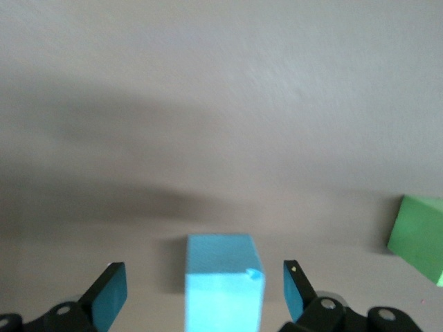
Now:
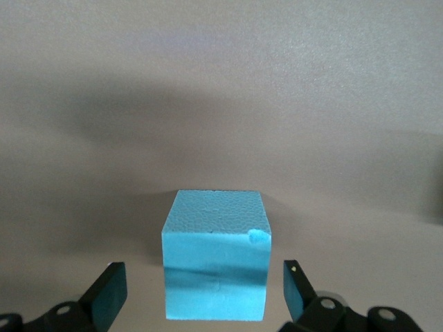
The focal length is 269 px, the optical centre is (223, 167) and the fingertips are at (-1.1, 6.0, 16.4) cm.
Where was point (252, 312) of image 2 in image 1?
[250, 329]
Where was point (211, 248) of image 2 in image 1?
[221, 284]
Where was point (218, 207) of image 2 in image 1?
[222, 250]
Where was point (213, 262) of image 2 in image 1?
[222, 295]
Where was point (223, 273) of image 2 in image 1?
[229, 303]
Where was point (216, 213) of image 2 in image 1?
[221, 255]
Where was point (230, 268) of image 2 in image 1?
[234, 299]
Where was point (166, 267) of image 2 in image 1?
[188, 299]
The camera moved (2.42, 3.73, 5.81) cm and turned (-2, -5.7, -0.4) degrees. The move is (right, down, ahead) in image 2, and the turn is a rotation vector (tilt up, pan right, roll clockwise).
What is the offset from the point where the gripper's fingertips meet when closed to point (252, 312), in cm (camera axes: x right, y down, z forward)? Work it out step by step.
Match in image 1: (250, 329)
Lens distortion: small
With the camera's turn undone = (250, 329) rotated by (2, 5.7, 0.4) degrees = (275, 319)
Parallax in x = 275 - 252 = 23 px
Pixels from centre = 275 - 223 = 52 px
Depth = (focal length * move right - pixels from centre * move ahead) / parallax = (269 * 2.42 - 52 * 5.81) / 23 = (650.98 - 302.12) / 23 = 348.86 / 23 = 15.2 cm
Right of the camera = (x - centre x) * depth / focal length = (252 - 223) * 15.2 / 269 = 1.6 cm
Down from the camera = (y - centre y) * depth / focal length = (312 - 167) * 15.2 / 269 = 8.2 cm
From the fingertips = (right, down, depth) - fingertips = (1.6, 8.2, 15.2) - (-1.1, 6.0, 16.4) = (2.7, 2.2, -1.2) cm
Would the fingertips close on that exact spot? no
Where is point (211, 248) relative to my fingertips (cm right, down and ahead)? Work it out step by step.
Match in image 1: (221, 284)
Lens distortion: small
With the camera's turn undone = (221, 284) rotated by (2, 5.7, 0.4) degrees = (247, 274)
Parallax in x = 247 - 211 = 36 px
Pixels from centre = 247 - 223 = 24 px
Depth = (focal length * move right - pixels from centre * move ahead) / parallax = (269 * 2.42 - 24 * 5.81) / 36 = (650.98 - 139.44) / 36 = 511.54 / 36 = 14.2 cm
Right of the camera = (x - centre x) * depth / focal length = (211 - 223) * 14.2 / 269 = -0.6 cm
Down from the camera = (y - centre y) * depth / focal length = (248 - 167) * 14.2 / 269 = 4.3 cm
From the fingertips = (right, down, depth) - fingertips = (-0.6, 4.3, 14.2) - (-1.1, 6.0, 16.4) = (0.5, -1.7, -2.2) cm
Would the fingertips close on that exact spot? no
